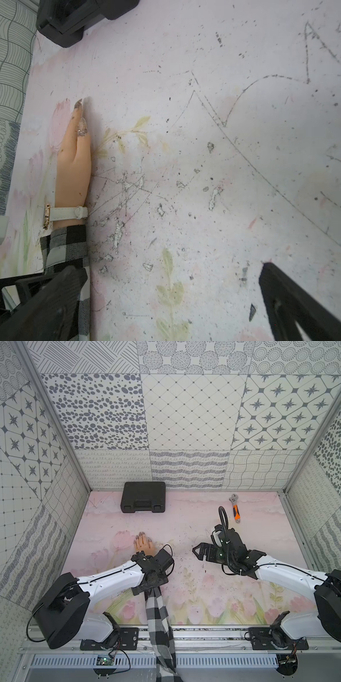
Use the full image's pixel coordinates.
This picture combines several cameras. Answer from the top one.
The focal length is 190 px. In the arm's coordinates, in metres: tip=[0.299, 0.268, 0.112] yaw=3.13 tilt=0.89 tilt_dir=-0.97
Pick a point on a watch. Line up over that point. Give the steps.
Watch: at (62, 213)
Where the gripper would land: (229, 248)
Offset right in the picture ≈ -0.222 m
Offset up in the picture ≈ 0.028 m
Picture right, in the arm's axes = (cos(yaw), sin(yaw)) = (cos(3.13), sin(3.13)) = (-1.000, 0.012)
Picture up, in the arm's axes = (-sin(yaw), cos(yaw)) = (-0.012, -1.000)
Move = offset right × picture right + offset up × picture up = -0.222 × (-1.000, 0.012) + 0.028 × (-0.012, -1.000) = (0.222, -0.031) m
New position = tip + move = (0.299, 0.268) + (0.222, -0.031) = (0.521, 0.237) m
Distance to move = √(0.222² + (-0.031)²) = 0.224 m
Lined up before moving (within 0.02 m)? 0.224 ≥ 0.02, so no
